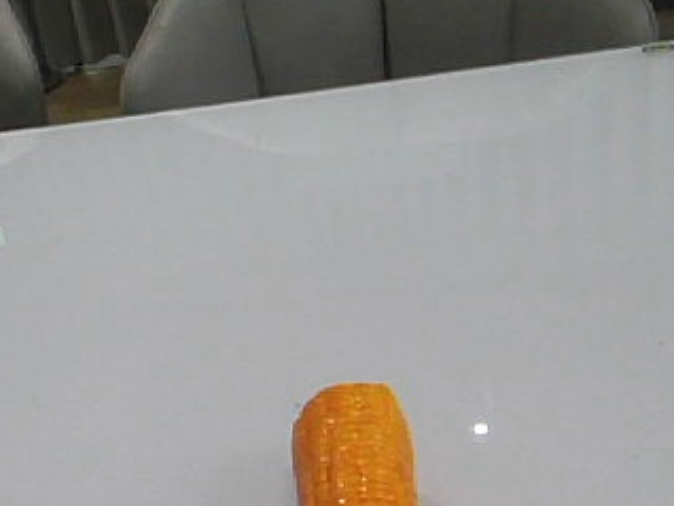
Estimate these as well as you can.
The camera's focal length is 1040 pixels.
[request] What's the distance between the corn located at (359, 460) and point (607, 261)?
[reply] about 9.8 inches
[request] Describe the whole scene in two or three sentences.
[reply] A glossy, pale table fills most of the view, with a yellow-orange ear of corn at the bottom edge, partly cut off. Grey padded seats stand beyond the table's far edge, and a small bright reflection shows on the tabletop to the right of the corn.
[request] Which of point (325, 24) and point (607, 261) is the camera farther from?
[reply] point (325, 24)
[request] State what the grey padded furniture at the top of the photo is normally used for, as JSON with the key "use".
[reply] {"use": "sitting on"}
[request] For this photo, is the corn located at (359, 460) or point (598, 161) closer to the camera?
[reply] the corn located at (359, 460)
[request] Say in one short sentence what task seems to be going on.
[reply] The camera seems to be approaching an ear of corn on a table, perhaps to pick it up.
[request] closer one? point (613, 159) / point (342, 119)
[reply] point (613, 159)
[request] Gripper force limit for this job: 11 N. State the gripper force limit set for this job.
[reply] The gripper force limit is 11 N.
